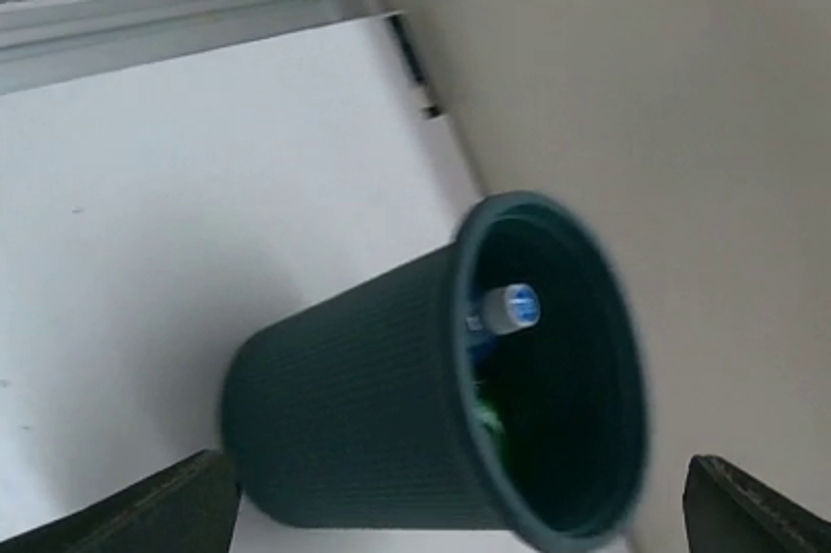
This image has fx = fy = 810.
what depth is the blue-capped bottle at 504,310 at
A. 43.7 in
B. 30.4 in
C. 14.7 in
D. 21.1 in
D

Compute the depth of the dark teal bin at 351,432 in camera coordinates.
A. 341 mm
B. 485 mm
B

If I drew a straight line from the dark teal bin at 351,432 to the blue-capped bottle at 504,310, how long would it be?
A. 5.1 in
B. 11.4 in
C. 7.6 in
A

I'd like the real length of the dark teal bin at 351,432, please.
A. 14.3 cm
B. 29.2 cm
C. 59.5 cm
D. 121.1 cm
B

